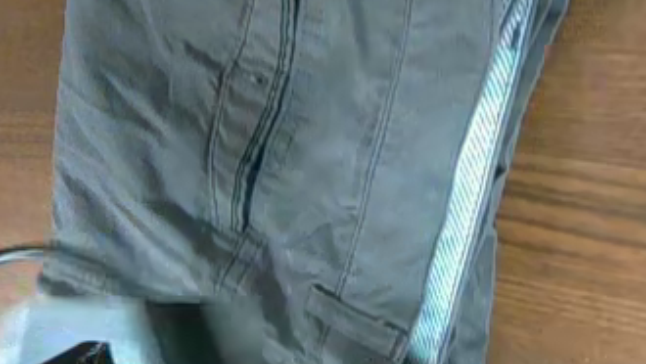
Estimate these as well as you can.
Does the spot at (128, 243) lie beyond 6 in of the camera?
yes
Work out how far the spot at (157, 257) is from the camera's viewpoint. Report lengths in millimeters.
348 mm.
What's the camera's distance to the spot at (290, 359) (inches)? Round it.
The spot at (290, 359) sits about 11 in away.
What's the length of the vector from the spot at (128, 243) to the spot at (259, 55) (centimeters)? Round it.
Just about 14 cm.
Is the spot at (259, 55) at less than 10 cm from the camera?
no
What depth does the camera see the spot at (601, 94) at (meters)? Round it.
0.21 m.
